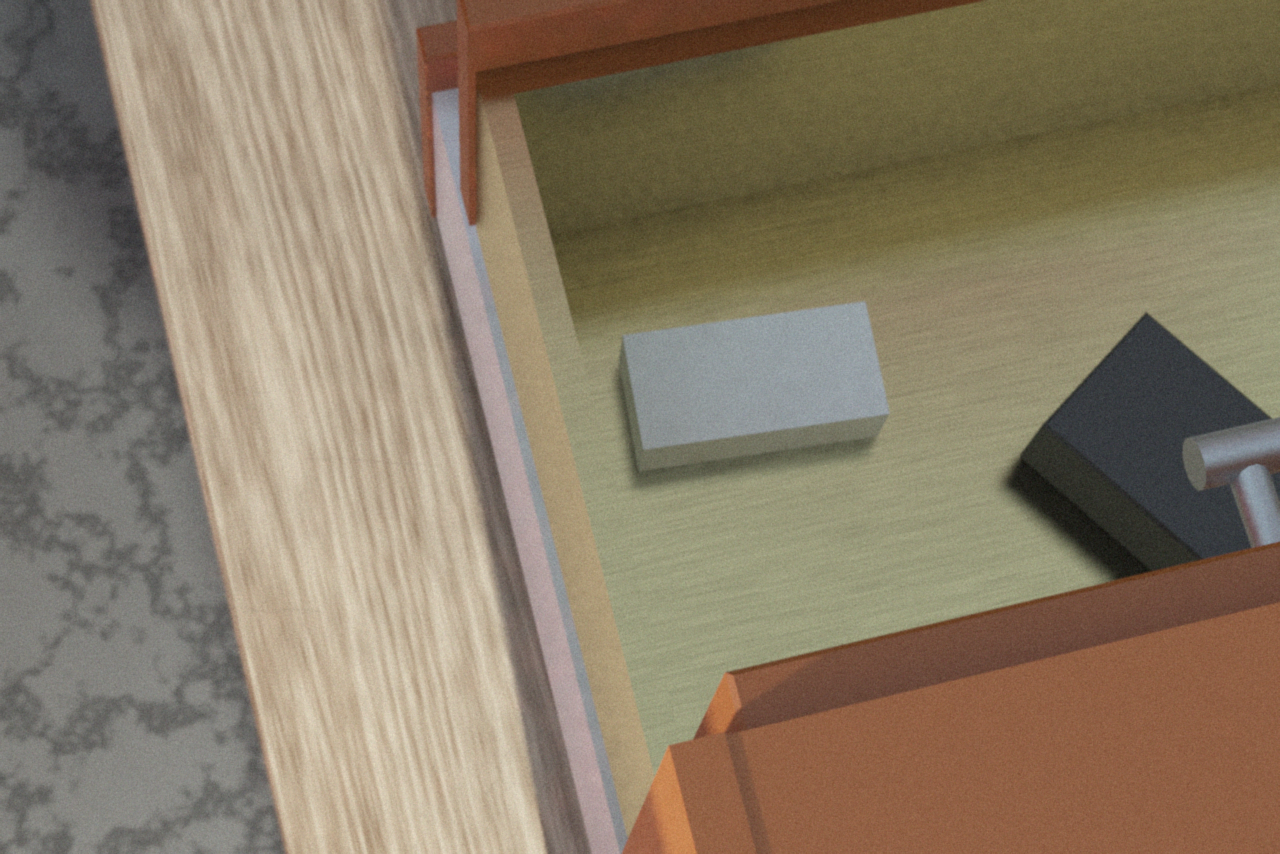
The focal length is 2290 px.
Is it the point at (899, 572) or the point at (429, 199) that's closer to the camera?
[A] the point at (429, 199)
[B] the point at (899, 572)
B
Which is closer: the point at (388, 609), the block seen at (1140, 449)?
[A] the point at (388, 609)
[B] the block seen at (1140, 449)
B
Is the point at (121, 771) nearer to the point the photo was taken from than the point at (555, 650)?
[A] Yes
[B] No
B
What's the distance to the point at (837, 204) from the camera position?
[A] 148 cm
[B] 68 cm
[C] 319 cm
B
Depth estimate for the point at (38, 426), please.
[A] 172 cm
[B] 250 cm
A
